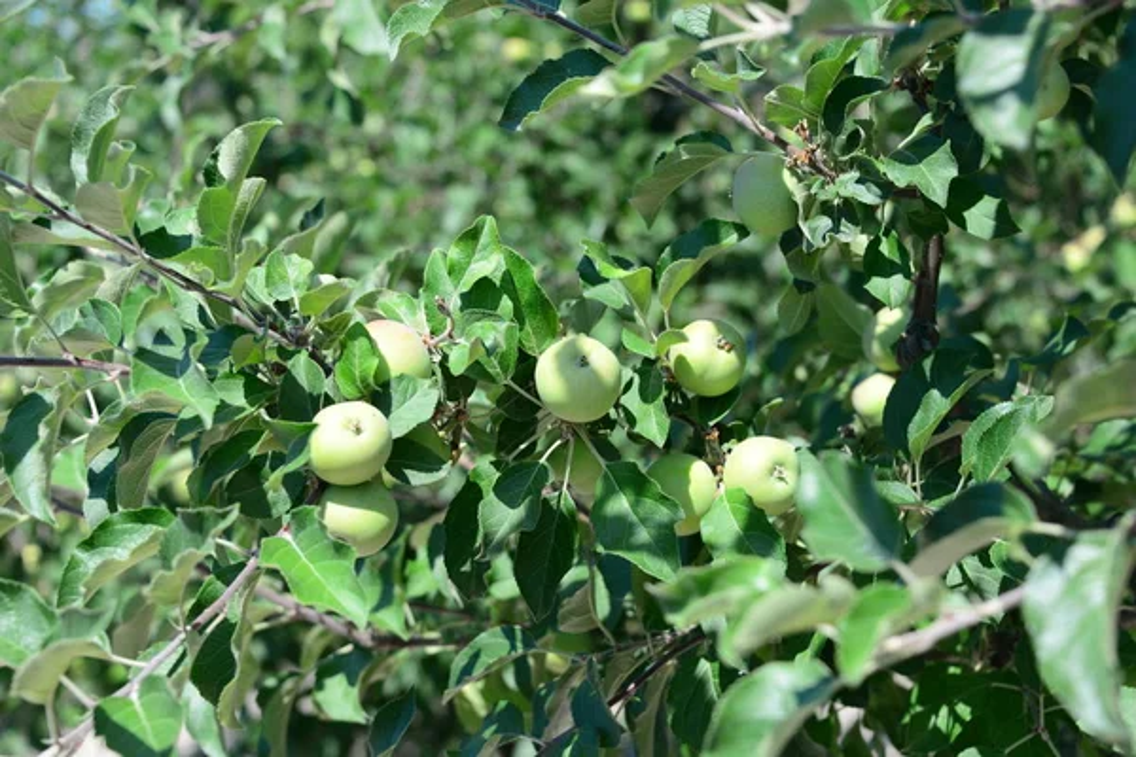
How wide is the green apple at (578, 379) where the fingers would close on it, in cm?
5
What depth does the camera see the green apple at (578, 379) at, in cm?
109
